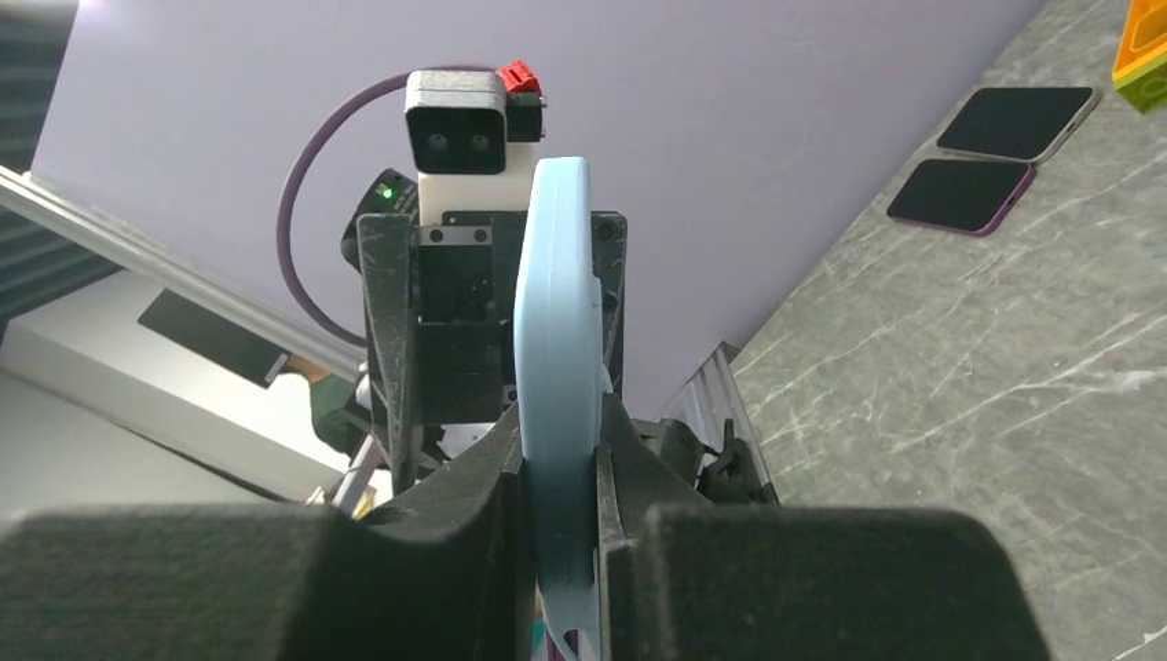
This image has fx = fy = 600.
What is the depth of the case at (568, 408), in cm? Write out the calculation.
True span ≈ 1.3 cm
Endpoints: (520, 411), (601, 407)
Span in pixels = √((601 − 520)² + (411 − 407)²) = 81 px
Distance from the camera = focal length × true span / span in pixels = 600 × 1.3 / 81 = 9.6 cm
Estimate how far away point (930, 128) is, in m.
0.697
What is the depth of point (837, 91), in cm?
68.1
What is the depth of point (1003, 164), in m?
0.522
